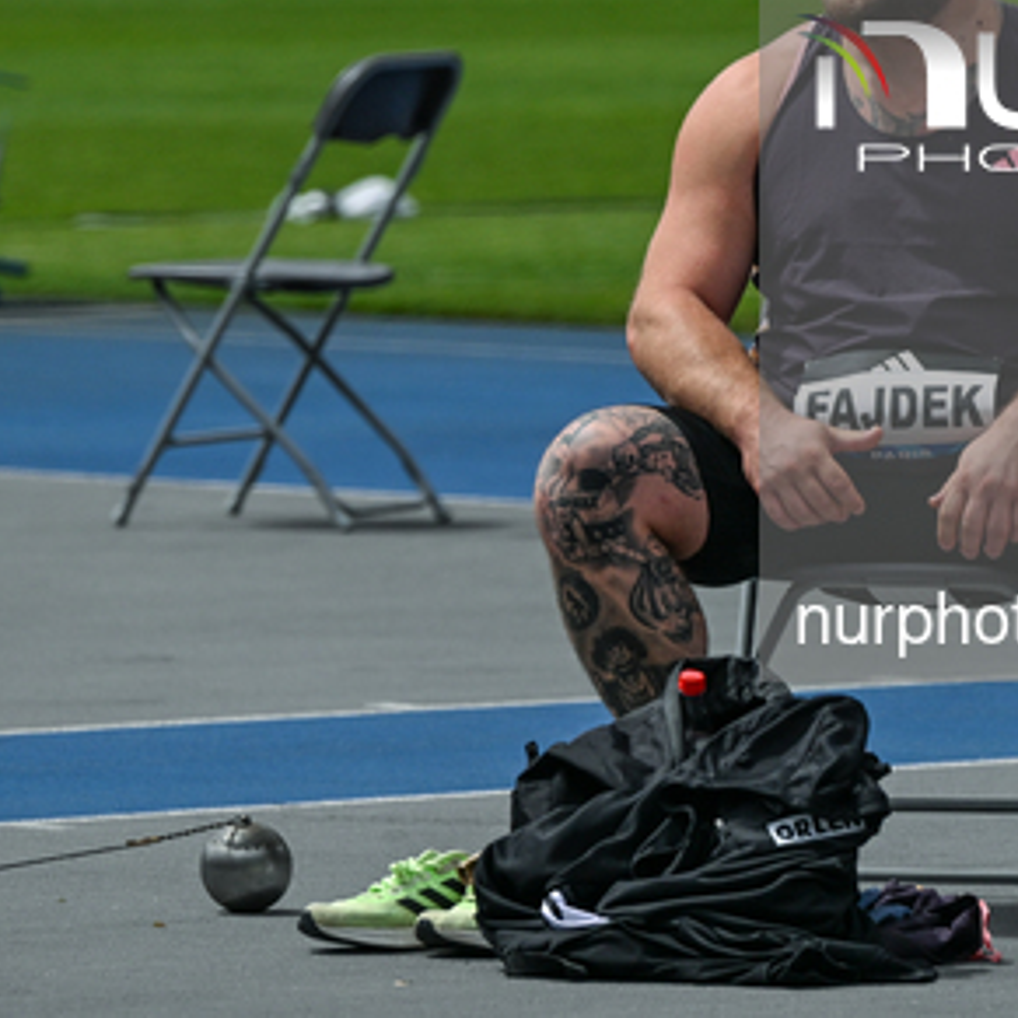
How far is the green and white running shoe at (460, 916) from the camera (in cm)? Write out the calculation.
Opposite edges: (417, 937), (487, 937)
Real size parallel to the image plane ≈ 10.0 cm
Size in the image = 487 - 417 = 70 px
Focal length ≈ 8510 px
Distance = focal length × real size / size in the image = 8510 × 10.0 / 70 = 1215.7 cm
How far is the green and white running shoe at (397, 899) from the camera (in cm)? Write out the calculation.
Opposite edges: (298, 928), (471, 872)
Real size parallel to the image plane ≈ 26.0 cm
Size in the image = √((471 - 298)² + (928 - 872)²) = 182 px
Distance = focal length × real size / size in the image = 8510 × 26.0 / 182 = 1215.7 cm
